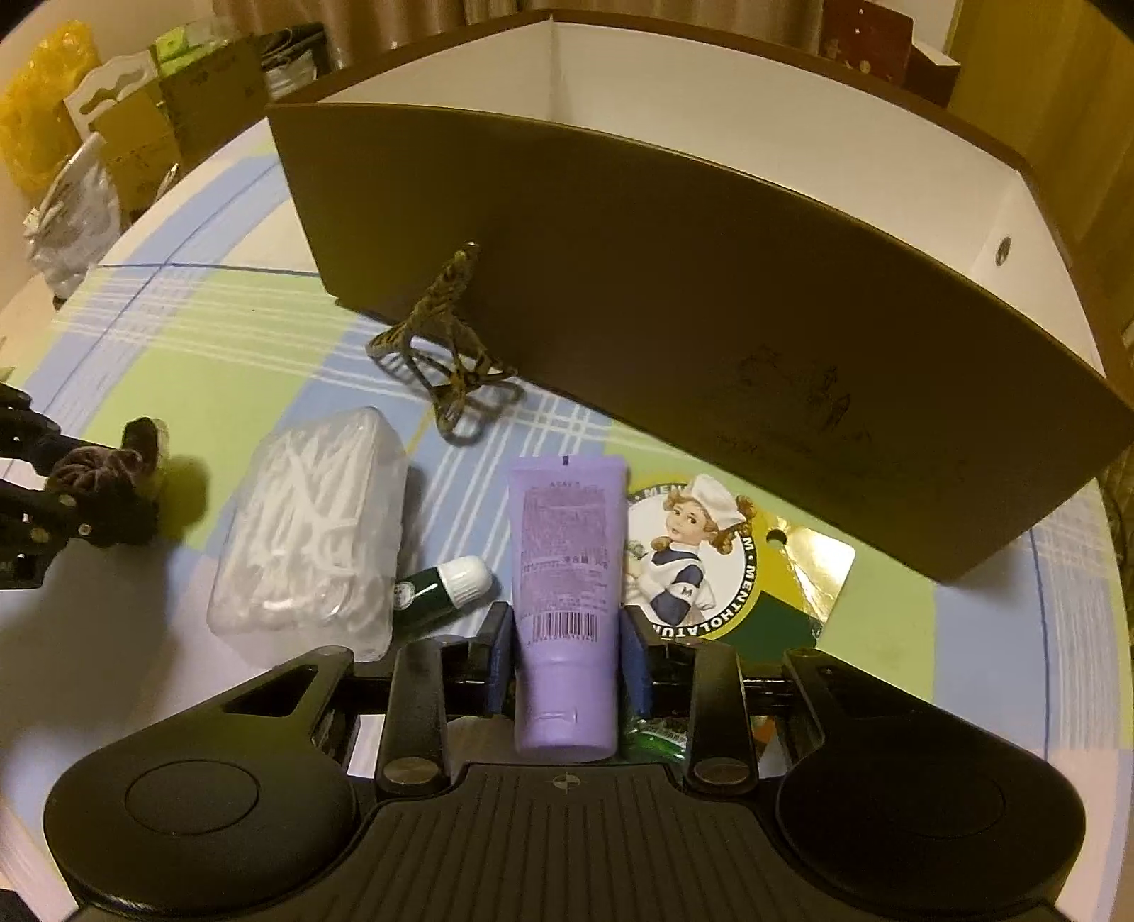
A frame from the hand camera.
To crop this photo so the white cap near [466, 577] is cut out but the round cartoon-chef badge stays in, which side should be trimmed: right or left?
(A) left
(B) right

A

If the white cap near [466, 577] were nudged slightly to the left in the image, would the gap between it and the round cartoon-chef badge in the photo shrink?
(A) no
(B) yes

A

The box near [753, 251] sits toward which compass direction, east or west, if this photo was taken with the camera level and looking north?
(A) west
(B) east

B

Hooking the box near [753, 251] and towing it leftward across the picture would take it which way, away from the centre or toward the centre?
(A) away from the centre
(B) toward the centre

B

